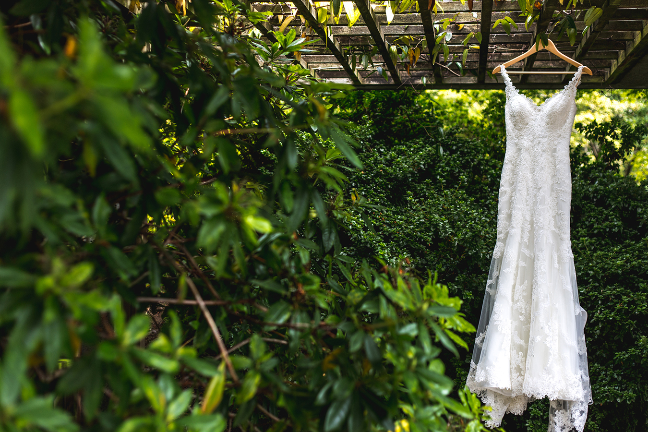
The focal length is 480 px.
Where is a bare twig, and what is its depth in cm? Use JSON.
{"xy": [204, 312], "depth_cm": 99.6}
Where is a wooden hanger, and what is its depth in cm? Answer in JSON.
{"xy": [548, 48], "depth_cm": 202.3}
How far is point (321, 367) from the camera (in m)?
1.02
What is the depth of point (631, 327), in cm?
237.2
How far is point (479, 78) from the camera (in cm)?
298.8
